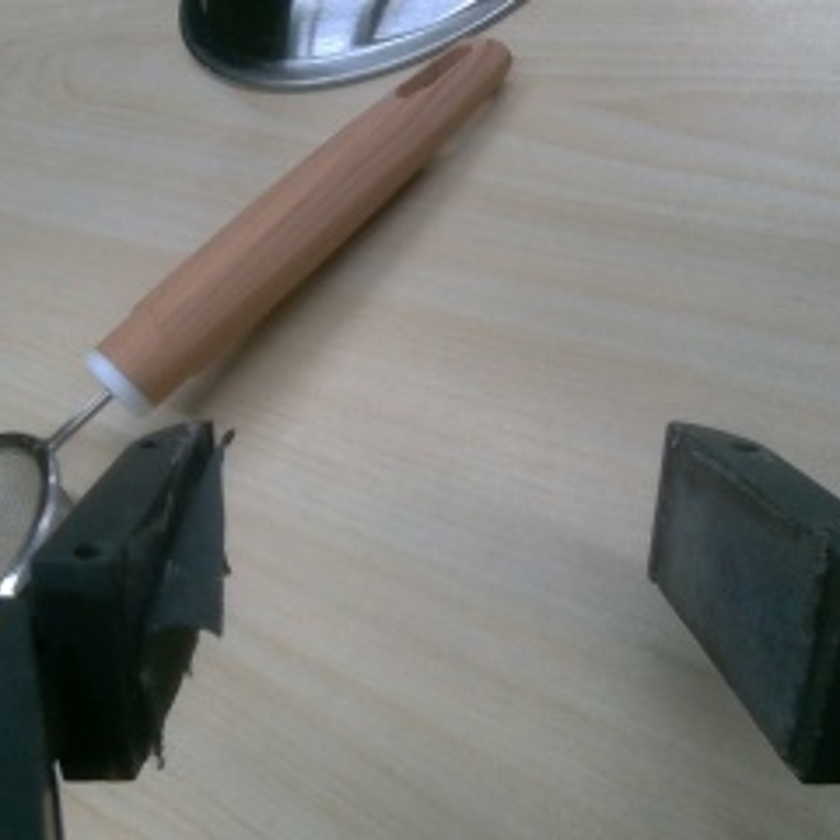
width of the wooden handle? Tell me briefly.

Around 0.8 inches across.

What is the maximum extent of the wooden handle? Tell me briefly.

Estimated 4.6 inches.

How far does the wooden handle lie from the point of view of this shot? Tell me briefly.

Approximately 6.2 inches.

